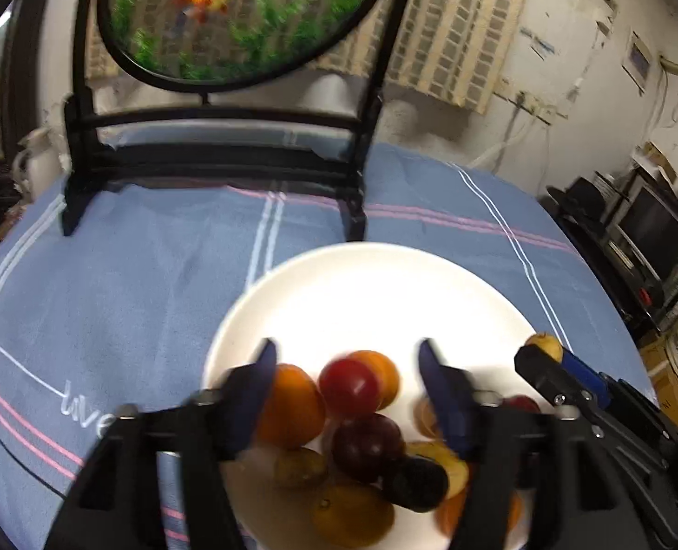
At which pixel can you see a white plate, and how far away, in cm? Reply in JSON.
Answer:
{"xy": [378, 299], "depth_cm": 22.4}

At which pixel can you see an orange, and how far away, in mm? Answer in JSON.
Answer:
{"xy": [380, 374], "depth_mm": 144}

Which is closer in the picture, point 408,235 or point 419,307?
point 419,307

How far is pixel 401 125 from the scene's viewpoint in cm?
86.2

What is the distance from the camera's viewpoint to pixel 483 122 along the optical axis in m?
0.832

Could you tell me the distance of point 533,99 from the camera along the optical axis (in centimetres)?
74.2

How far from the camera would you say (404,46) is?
2.049 ft

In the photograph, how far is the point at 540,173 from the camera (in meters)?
0.958

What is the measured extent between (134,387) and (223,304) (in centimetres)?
9.3

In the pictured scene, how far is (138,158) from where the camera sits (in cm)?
24.9

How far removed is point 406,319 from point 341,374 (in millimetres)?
101

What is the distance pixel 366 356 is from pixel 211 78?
0.921 feet

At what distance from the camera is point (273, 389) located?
0.402 ft

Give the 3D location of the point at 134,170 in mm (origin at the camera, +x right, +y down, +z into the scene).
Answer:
(-240, -121, 255)

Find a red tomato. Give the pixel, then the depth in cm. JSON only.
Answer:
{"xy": [350, 387], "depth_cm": 13.1}

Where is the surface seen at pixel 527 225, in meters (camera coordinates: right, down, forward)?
(0.299, -0.077, 0.378)

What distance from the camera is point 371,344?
20.1 centimetres

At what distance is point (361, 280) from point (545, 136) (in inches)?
46.46

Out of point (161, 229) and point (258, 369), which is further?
point (161, 229)

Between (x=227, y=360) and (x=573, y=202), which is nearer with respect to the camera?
(x=227, y=360)
